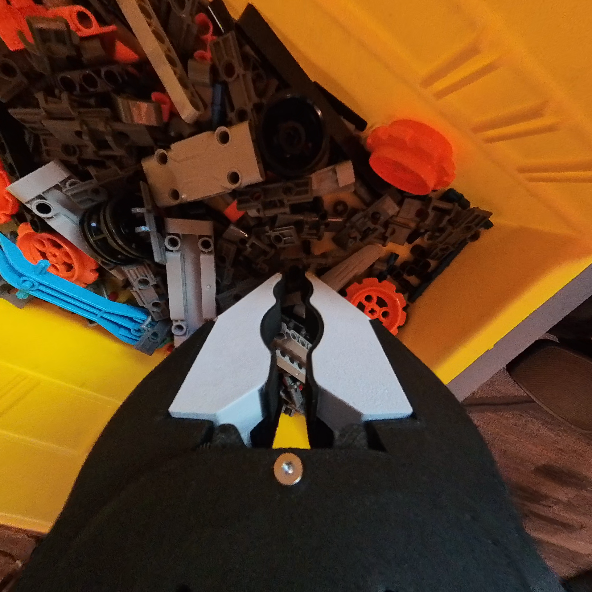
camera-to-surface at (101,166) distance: 11.9 centimetres
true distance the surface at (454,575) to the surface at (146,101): 16.1 centimetres
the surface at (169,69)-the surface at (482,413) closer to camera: The surface at (169,69)
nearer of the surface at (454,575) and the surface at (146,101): The surface at (454,575)
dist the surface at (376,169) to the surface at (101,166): 13.1 centimetres
